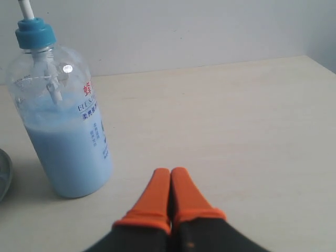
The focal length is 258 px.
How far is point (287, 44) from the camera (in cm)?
67.4
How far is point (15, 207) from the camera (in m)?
0.339
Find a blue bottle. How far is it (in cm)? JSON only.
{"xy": [70, 146], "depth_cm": 30.0}
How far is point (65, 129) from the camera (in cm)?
28.8
